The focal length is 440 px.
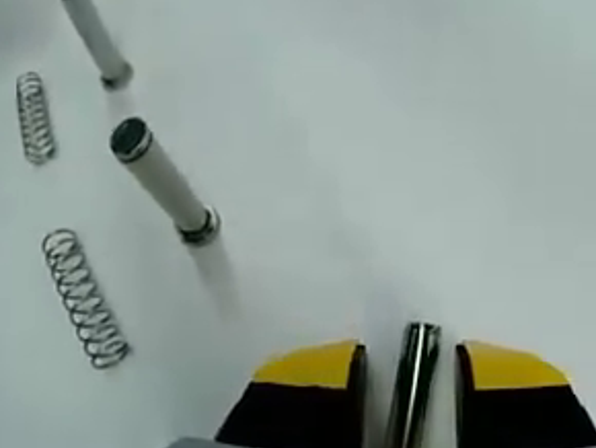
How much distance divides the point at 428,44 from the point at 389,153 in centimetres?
6.4

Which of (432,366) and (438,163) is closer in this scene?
(432,366)

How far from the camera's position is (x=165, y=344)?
0.461 feet

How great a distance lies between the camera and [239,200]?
158mm

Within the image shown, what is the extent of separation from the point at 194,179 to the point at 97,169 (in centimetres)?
4.8

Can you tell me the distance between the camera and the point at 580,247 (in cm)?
13.3

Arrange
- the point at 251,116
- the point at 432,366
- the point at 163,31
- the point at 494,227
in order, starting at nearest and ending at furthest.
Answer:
the point at 432,366 → the point at 494,227 → the point at 251,116 → the point at 163,31

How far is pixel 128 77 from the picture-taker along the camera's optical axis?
19.2 cm

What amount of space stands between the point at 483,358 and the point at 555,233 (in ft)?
0.223

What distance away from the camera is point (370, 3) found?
0.196 metres

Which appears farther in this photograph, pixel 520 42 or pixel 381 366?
pixel 520 42

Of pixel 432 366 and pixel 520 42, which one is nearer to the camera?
pixel 432 366

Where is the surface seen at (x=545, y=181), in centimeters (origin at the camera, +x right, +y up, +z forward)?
(9.3, 1.4, 14.6)

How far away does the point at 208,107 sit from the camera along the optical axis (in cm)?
17.8

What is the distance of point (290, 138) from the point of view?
0.547 feet

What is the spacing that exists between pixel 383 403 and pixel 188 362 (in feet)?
0.208

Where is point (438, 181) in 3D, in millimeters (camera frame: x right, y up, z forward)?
(51, 15, 152)

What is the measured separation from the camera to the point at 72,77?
0.200 m

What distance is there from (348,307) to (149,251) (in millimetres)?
74

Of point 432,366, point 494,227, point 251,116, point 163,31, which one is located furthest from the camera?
point 163,31

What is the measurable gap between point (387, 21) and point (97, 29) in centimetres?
13.5

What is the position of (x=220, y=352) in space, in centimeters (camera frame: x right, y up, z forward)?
(-2.6, -4.2, 13.8)

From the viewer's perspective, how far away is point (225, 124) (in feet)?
0.570
